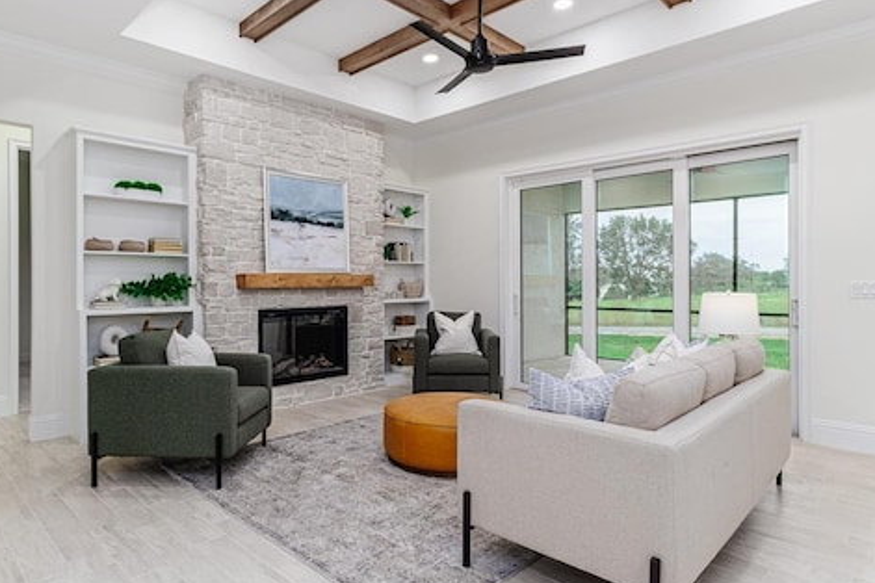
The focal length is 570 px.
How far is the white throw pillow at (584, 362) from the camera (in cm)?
248.4
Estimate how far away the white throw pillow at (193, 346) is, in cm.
358.2
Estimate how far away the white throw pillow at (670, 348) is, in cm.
277.5
